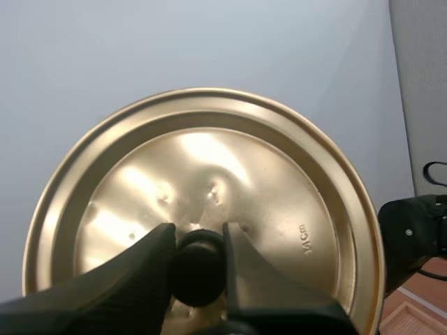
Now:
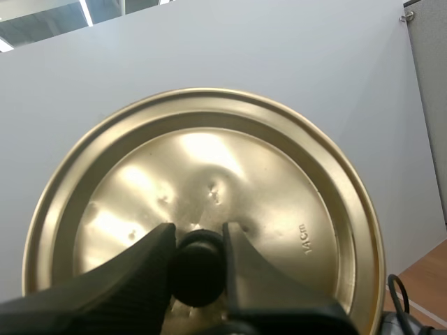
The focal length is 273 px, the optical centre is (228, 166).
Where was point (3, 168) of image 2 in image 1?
out of view
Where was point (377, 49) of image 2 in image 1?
[358, 14]
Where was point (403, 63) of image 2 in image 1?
[383, 31]
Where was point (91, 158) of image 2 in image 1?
moved
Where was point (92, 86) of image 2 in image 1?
[25, 33]
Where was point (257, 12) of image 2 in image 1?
out of view
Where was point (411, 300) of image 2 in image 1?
hidden
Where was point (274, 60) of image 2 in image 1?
[249, 17]
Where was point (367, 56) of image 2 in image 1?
[347, 21]
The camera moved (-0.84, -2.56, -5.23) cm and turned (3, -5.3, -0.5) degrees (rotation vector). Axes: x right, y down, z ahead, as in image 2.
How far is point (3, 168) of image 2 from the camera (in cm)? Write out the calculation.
Same point in image 1: out of view, so can't triangulate
Depth by eye ≈ 39.5 cm
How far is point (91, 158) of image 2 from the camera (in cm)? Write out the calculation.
Same point in image 1: it moved, so can't triangulate
Depth by eye ≈ 13.8 cm
